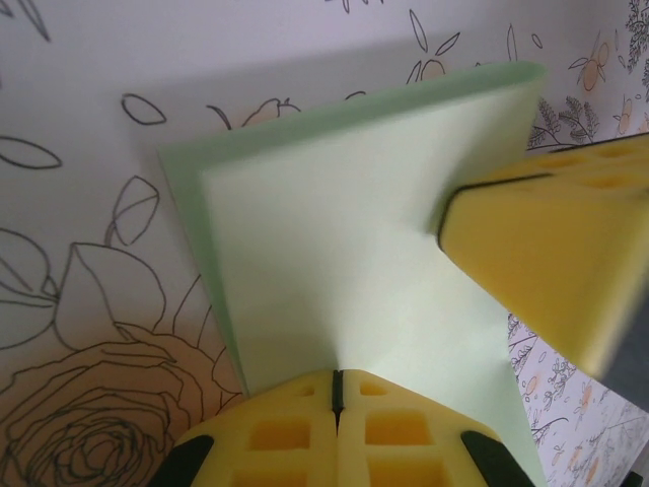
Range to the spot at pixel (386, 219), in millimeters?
85mm
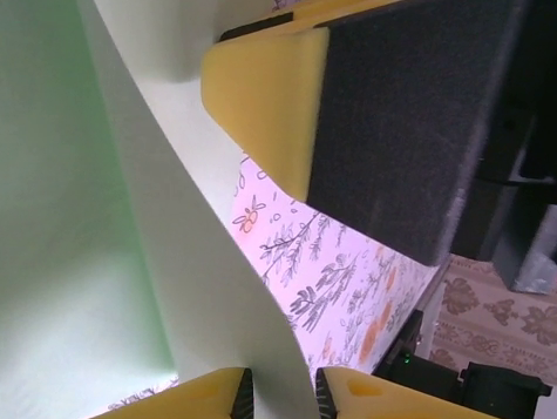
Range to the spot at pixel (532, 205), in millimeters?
99mm
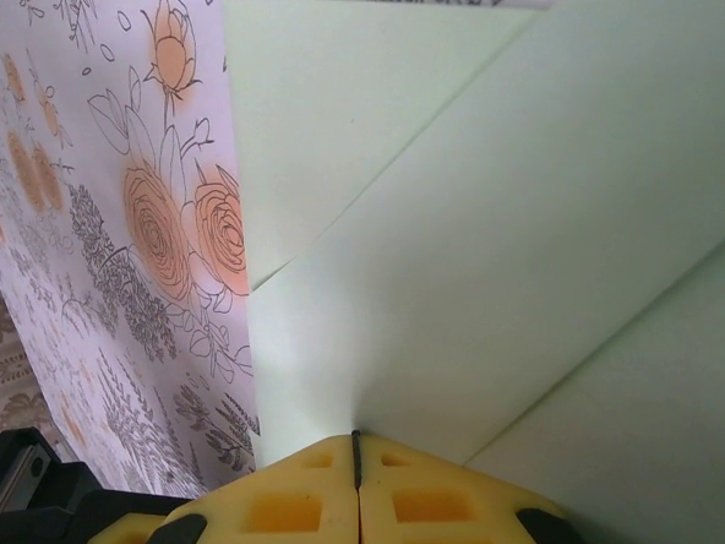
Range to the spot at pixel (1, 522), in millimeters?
127mm
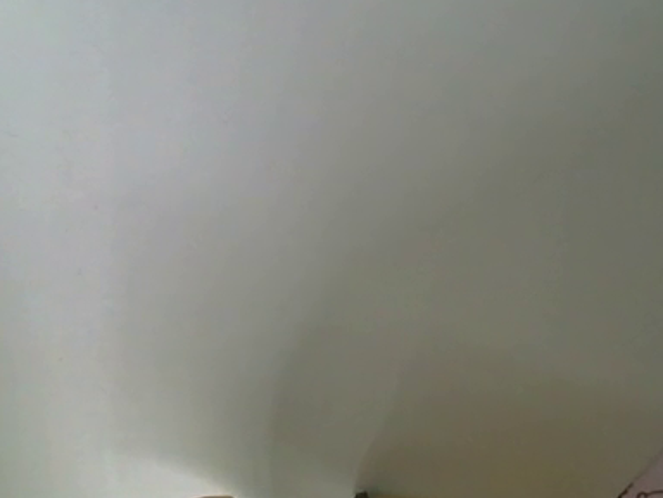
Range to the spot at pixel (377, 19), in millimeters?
71mm
